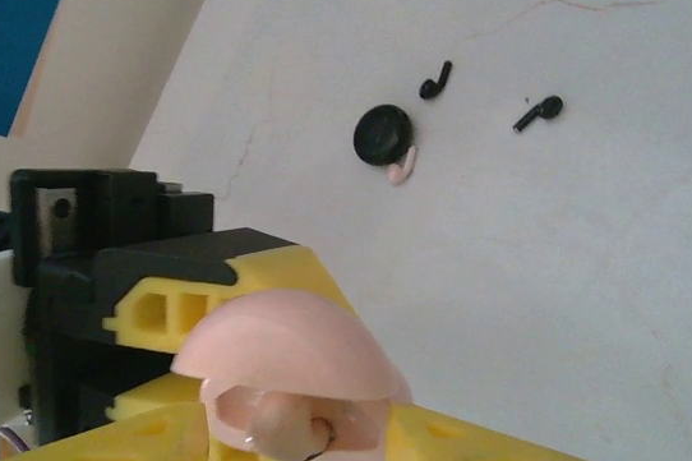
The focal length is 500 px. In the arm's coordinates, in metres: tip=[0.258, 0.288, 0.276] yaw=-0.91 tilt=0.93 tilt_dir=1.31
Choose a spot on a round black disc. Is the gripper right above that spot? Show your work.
Round black disc: at (384, 128)
Where the gripper would land: (326, 422)
Offset right in the picture ~ -0.109 m (as if seen from straight overhead; perspective puts the point's pixel right of the landing spot)
Offset up in the picture ~ 0.187 m
Picture right, in the arm's axes = (cos(yaw), sin(yaw)) = (cos(-0.91), sin(-0.91)) = (0.614, -0.790)
Picture up, in the arm's axes = (-sin(yaw), cos(yaw)) = (0.790, 0.614)
Move = offset right * picture right + offset up * picture up = -0.109 * (0.614, -0.790) + 0.187 * (0.790, 0.614) = (0.081, 0.201) m
New position = tip + move = (0.258, 0.288) + (0.081, 0.201) = (0.339, 0.489) m
Distance to move = sqrt(0.081**2 + 0.201**2) = 0.217 m
Lined up (within 0.02 m)? 0.217 >= 0.02, so no
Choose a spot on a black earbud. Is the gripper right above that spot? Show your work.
Black earbud: at (429, 90)
Where the gripper would land: (326, 422)
Offset right in the picture ~ -0.074 m (as if seen from straight overhead; perspective puts the point's pixel right of the landing spot)
Offset up in the picture ~ 0.212 m
Picture right, in the arm's axes = (cos(yaw), sin(yaw)) = (cos(-0.91), sin(-0.91)) = (0.614, -0.790)
Picture up, in the arm's axes = (-sin(yaw), cos(yaw)) = (0.790, 0.614)
Move = offset right * picture right + offset up * picture up = -0.074 * (0.614, -0.790) + 0.212 * (0.790, 0.614) = (0.122, 0.189) m
New position = tip + move = (0.258, 0.288) + (0.122, 0.189) = (0.380, 0.477) m
Distance to move = sqrt(0.122**2 + 0.189**2) = 0.225 m
Lined up (within 0.02 m)? 0.225 >= 0.02, so no
